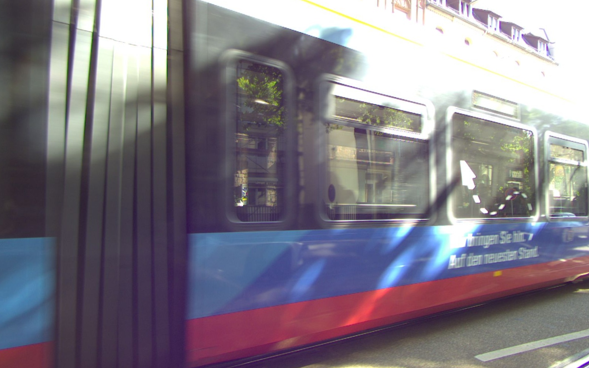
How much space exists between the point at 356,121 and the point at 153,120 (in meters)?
1.73

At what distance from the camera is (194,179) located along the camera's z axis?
2509mm

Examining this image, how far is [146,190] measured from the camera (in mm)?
2292

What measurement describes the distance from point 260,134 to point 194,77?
638 millimetres

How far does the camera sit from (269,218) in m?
2.90

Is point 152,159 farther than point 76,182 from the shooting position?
Yes

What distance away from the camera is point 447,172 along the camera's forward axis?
420cm

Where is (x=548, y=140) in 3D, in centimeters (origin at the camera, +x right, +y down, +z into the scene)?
(377, -61, 545)

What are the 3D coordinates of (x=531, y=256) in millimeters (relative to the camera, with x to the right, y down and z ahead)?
(3367, 991, 5157)

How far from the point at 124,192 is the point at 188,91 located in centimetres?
86

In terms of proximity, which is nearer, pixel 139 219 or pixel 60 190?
pixel 60 190

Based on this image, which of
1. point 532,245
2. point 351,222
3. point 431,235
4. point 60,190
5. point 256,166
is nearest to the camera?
point 60,190

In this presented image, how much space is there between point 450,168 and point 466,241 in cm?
84

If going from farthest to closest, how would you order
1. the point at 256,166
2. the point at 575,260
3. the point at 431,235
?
the point at 575,260, the point at 431,235, the point at 256,166

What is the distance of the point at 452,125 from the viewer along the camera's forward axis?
13.9 ft

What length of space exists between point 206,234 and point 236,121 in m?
0.87

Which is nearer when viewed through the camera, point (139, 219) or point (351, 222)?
point (139, 219)

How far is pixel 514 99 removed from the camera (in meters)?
4.84

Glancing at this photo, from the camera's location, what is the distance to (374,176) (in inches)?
158

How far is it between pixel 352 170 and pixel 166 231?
169cm

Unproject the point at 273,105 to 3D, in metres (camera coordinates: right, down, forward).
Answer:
(-0.17, -0.59, 2.90)

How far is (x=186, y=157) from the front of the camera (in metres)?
2.62

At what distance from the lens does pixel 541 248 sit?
5303 millimetres
